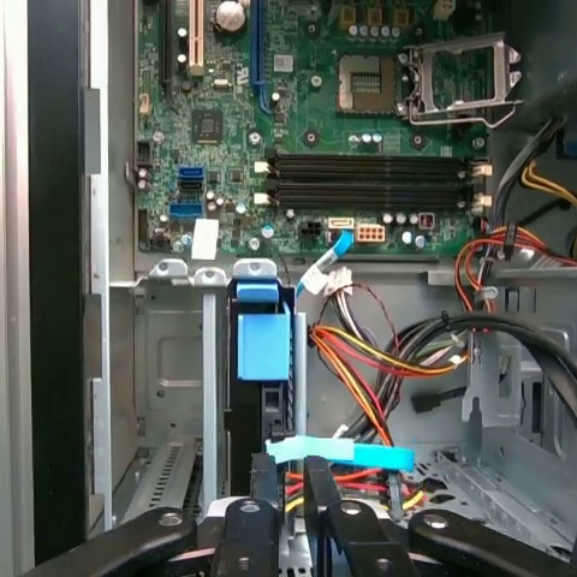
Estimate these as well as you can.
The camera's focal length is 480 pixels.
* **the small chip at (207, 123) width (real) (cm):** 2.1
* **line length the motherboard at (290, 126) to the small chip at (207, 123) (cm):** 5.7
